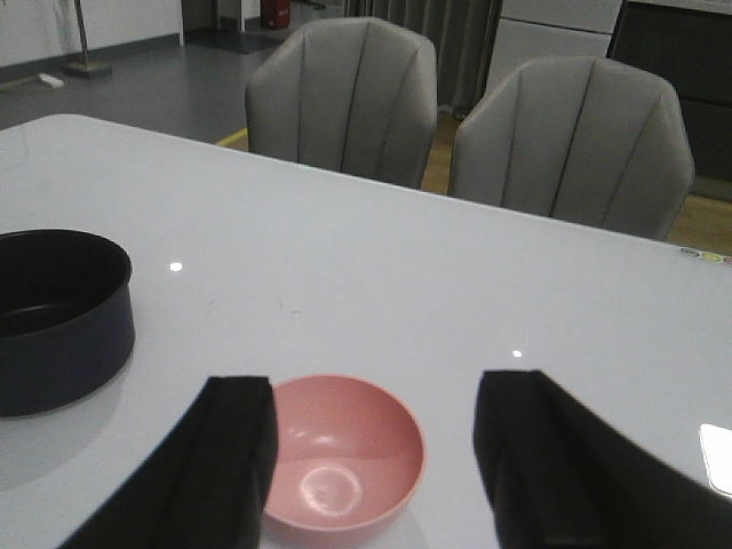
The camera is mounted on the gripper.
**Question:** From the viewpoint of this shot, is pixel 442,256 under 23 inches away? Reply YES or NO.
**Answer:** NO

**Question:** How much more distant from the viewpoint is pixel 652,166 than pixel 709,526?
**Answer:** approx. 42.3 inches

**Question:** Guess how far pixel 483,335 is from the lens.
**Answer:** approx. 23.9 inches

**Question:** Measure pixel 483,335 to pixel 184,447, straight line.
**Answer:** approx. 21.6 inches

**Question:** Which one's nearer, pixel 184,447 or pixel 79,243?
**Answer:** pixel 184,447

